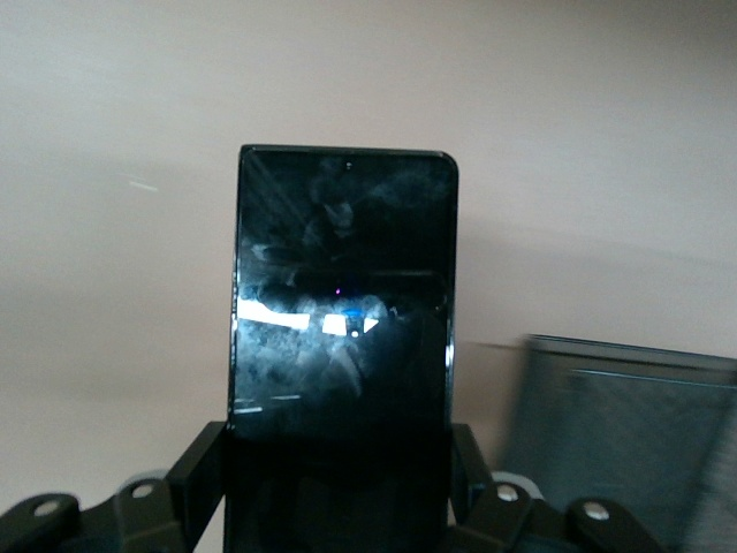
depth of pixel (610, 256)
Give it in metres. Just the number.
Answer: 0.377
how far is it the long black slab phone @ (342, 304) to pixel (553, 48)
Give it in metres. Just the number.
Answer: 0.285
Verify: pixel (553, 48) has smaller depth from the camera than the long black slab phone @ (342, 304). (yes/no)
Answer: no
Depth-wise, pixel (126, 198) or pixel (275, 389): which comes first?
Answer: pixel (275, 389)
Please report the distance between the lens and pixel (608, 431). Give it in metres. Just the number.
Answer: 0.421
Depth to pixel (40, 343), please. Give it in metres. Just the number.
Answer: 0.309
how far away is pixel (311, 377) from the camera in this shot
Give it in metres. Just the number.
Answer: 0.155
Report the point-to-point distance between pixel (126, 198) and pixel (40, 343). Give it in metres. Just the number.
Answer: 0.121
